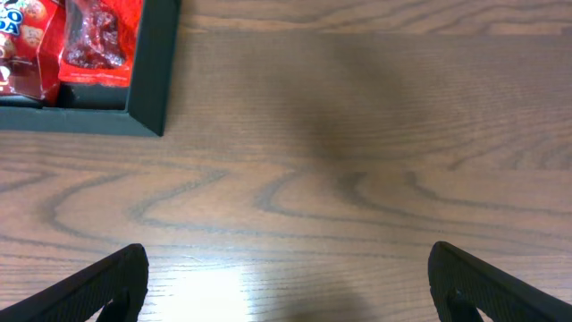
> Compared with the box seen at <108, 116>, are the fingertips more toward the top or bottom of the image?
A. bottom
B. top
A
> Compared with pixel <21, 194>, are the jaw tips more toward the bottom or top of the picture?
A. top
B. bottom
B
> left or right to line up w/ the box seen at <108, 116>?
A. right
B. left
B
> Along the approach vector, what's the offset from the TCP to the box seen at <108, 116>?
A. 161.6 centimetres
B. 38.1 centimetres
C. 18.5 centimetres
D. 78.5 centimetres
C
